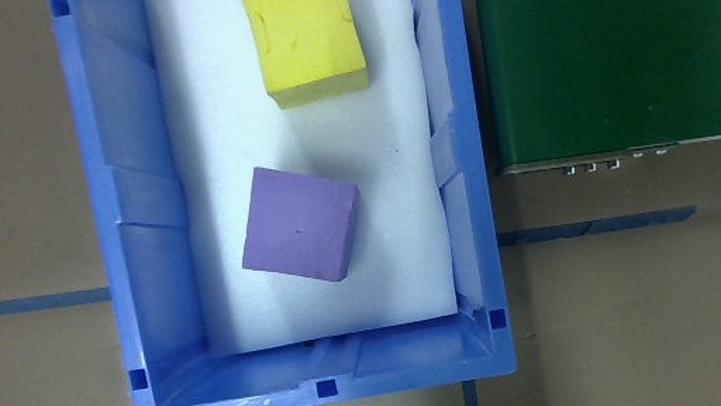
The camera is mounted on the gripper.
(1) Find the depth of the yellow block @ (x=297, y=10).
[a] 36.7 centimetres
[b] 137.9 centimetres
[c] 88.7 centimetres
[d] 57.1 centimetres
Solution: a
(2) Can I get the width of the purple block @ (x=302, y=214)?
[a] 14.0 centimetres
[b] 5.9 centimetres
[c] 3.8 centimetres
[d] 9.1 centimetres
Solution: b
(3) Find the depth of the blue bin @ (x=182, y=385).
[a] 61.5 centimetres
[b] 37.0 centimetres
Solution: b
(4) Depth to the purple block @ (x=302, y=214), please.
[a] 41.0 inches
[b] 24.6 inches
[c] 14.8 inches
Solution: c
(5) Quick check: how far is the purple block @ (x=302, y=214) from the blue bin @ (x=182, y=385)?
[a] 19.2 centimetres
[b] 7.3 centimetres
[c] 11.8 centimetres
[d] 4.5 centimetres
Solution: c
